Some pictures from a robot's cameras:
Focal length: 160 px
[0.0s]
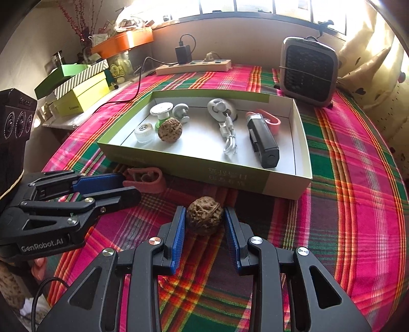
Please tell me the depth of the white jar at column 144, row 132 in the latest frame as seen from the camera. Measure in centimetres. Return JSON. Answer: {"answer_cm": 19.3}
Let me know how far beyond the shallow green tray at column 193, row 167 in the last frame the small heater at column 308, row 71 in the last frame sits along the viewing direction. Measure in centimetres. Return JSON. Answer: {"answer_cm": 5.6}
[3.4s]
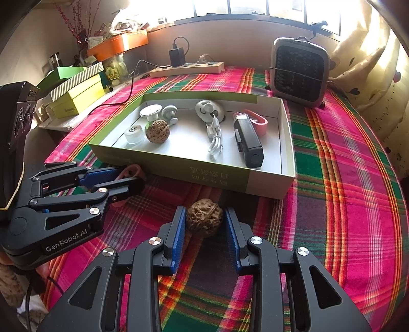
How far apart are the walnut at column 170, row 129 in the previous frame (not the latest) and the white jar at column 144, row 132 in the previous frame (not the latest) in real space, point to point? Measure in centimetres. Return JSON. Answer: {"answer_cm": 3.9}
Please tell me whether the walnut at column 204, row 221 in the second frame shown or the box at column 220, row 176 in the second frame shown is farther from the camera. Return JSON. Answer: {"answer": "box"}
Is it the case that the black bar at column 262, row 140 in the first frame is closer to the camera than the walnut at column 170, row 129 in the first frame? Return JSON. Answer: {"answer": true}
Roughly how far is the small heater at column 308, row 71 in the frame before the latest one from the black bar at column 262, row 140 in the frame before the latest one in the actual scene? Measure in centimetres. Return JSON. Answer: {"answer_cm": 20.6}
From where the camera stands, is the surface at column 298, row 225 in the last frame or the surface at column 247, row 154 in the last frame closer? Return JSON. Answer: {"answer": "surface at column 298, row 225 in the last frame"}
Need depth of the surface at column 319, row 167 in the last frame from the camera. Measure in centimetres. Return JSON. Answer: {"answer_cm": 15.3}
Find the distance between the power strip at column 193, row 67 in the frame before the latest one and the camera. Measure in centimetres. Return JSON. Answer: {"answer_cm": 41.3}
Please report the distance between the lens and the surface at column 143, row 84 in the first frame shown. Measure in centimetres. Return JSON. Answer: {"answer_cm": 41.0}
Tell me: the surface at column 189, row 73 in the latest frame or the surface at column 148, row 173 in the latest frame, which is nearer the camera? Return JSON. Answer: {"answer": "surface at column 148, row 173 in the latest frame"}
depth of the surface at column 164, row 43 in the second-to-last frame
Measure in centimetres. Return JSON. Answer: {"answer_cm": 50.0}
